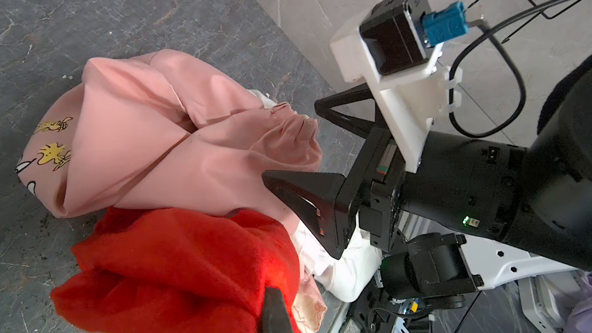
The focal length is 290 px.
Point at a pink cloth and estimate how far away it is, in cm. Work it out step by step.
Pixel: (159, 134)
Edges: (37, 127), (320, 149)
Size in pixels = sqrt((320 - 37)**2 + (149 - 127)**2) = 284 px
True size ~ 28.4 cm
Distance from the camera = focal length * true size / size in pixels = 290 * 28.4 / 284 = 29.0 cm
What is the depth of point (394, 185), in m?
0.166
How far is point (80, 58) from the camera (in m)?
0.420
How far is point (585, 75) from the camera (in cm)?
10.2
